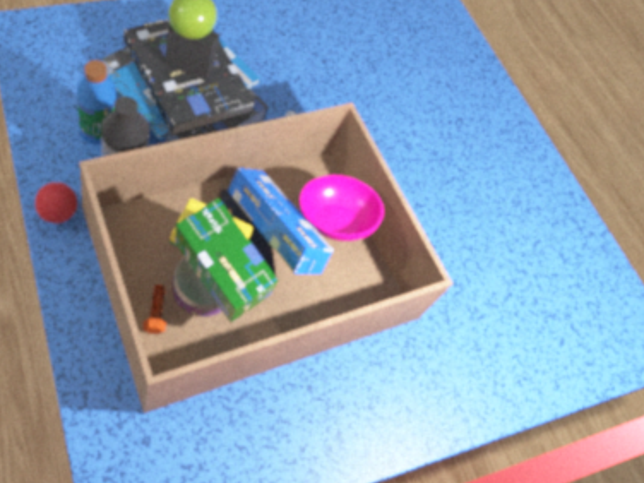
Which is at a greater distance from the camera, the book near (184,89) or point (96,408)?
Answer: The book near (184,89)
Which is at a greater distance from the camera, point (391,143) or the bolt near (156,312)?
Answer: Point (391,143)
Give me the depth of the bottle near (95,101). (in centimeters)
Answer: About 95 cm
Judge whether point (379,156) lies more than 50 cm away from the camera. Return a boolean.
Answer: True
